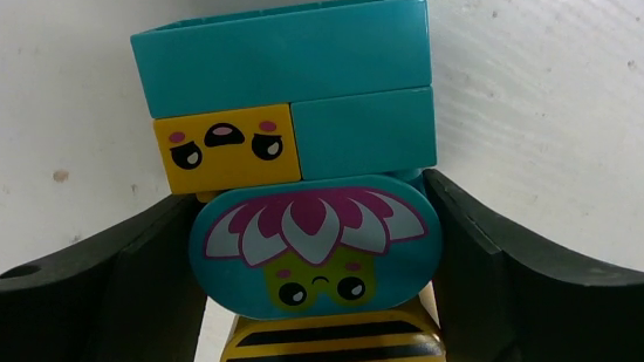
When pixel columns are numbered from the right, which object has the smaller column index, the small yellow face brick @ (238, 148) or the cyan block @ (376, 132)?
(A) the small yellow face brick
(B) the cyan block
B
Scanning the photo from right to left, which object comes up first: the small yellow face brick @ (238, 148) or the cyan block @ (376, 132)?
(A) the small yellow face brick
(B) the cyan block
B
